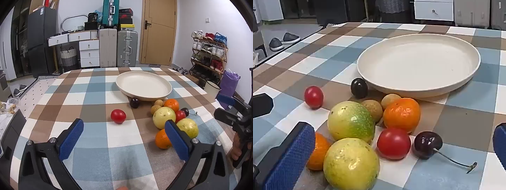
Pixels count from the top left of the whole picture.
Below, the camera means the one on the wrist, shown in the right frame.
object width the red tomato at (393, 143): 3.5 centimeters
nearest to cam (the lone tomato at (313, 97)|the red tomato at (393, 143)): The red tomato
nearest to cam (the empty cream plate at (464, 50)|the stemmed cherry at (428, 144)): The stemmed cherry
